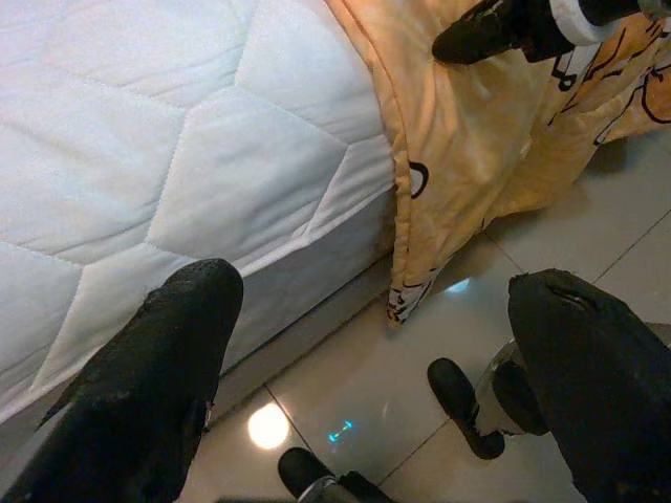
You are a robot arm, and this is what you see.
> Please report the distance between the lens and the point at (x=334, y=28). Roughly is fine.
28 cm
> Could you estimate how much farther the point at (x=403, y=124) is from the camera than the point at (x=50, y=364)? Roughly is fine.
6 cm
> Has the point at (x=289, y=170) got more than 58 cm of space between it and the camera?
no
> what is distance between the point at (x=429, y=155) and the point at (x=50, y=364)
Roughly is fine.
29 cm
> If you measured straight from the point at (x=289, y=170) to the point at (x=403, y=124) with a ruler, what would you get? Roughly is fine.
9 cm
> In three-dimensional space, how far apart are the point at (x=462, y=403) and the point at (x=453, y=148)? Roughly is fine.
53 cm
